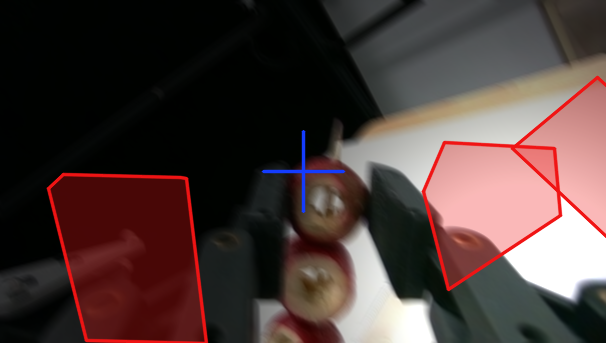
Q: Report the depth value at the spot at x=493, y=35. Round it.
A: Approximately 49 in.
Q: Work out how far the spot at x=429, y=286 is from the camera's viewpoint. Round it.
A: 3 in, roughly.
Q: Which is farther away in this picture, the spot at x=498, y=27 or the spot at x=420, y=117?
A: The spot at x=498, y=27 is the farther one.
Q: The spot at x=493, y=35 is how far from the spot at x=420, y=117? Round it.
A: I get 41 in.
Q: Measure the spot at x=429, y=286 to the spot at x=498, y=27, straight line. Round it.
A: Best guess: 59 in.
